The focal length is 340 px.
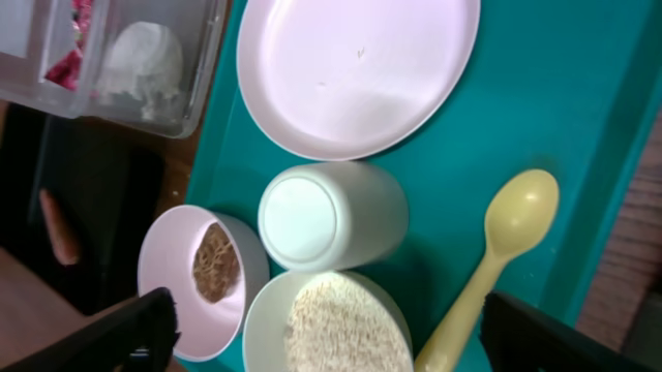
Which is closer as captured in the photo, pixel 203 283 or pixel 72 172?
pixel 203 283

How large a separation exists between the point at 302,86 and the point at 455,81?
0.120m

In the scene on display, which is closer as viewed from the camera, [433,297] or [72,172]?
[433,297]

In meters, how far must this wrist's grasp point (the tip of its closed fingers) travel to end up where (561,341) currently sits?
0.055

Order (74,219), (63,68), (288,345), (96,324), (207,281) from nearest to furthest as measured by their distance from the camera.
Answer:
(96,324), (288,345), (207,281), (63,68), (74,219)

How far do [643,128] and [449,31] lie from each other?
0.122 meters

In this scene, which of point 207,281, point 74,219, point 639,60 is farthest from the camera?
point 74,219

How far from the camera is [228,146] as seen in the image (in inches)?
12.32

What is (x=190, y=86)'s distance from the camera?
0.326 meters

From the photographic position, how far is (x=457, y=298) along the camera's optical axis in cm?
21.8

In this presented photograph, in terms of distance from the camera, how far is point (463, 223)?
0.716 ft

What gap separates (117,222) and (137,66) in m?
0.151

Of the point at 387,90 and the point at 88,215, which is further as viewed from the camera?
the point at 88,215

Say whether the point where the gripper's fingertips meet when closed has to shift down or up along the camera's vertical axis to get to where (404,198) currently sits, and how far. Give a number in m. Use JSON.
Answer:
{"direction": "up", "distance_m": 0.025}

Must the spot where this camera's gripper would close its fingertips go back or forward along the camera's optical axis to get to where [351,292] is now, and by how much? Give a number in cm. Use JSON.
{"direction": "forward", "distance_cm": 14.4}

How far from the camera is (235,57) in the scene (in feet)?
0.998

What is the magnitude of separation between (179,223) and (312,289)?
128mm

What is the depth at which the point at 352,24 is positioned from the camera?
0.843 ft

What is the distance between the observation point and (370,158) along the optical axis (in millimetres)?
247

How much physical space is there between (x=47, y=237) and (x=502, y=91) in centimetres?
55.3

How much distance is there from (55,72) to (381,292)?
433 mm

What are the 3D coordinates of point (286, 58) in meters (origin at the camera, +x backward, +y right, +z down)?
(-0.281, -0.035, -0.106)

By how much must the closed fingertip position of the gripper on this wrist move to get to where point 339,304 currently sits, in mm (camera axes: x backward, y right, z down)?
(-149, 9, 52)

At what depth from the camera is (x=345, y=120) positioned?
256 mm

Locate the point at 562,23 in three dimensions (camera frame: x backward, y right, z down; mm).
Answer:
(-199, 140, -97)

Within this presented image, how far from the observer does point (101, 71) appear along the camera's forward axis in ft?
0.808

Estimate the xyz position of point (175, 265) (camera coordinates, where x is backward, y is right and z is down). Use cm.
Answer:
(-29.8, -13.6, 7.2)
